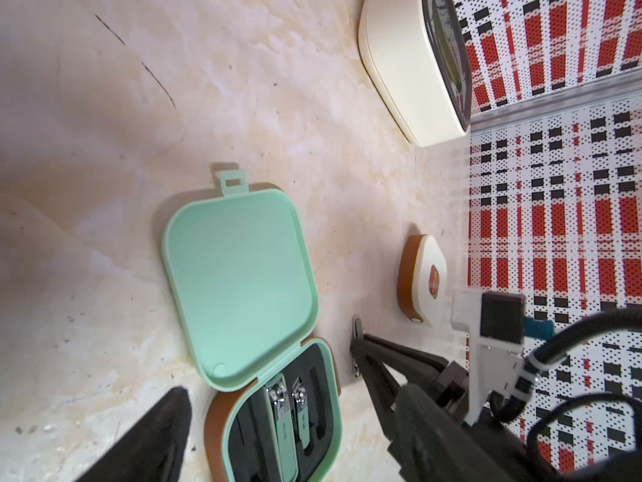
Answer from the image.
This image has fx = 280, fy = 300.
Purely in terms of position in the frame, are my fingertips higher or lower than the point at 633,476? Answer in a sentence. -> The fingertips are higher in the frame.
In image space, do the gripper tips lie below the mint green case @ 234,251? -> Yes.
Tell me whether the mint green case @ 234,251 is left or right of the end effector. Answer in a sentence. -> I'm going with left.
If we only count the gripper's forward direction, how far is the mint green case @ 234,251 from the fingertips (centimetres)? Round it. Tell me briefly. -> The mint green case @ 234,251: 10cm.
